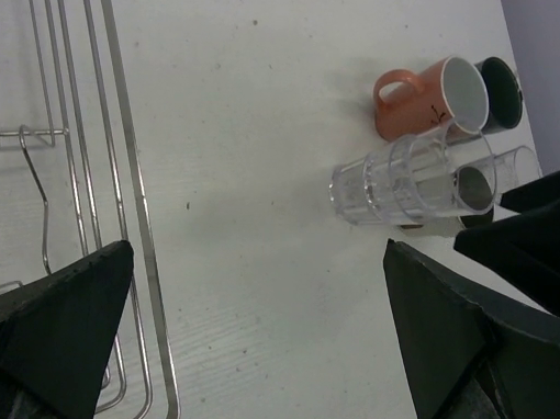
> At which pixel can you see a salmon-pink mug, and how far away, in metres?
<430, 99>, 0.42m
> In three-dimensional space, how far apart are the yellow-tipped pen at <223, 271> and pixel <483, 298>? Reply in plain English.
There isn't a yellow-tipped pen in this view.
